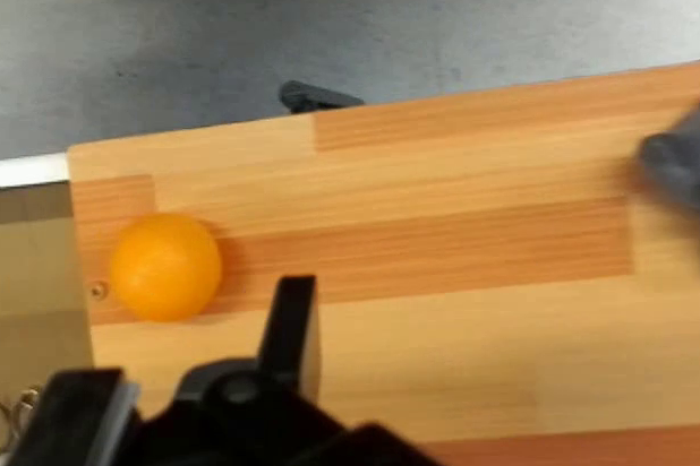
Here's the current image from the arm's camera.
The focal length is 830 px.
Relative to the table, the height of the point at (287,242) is 0.0 centimeters.
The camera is 32.3 centimeters above the table.
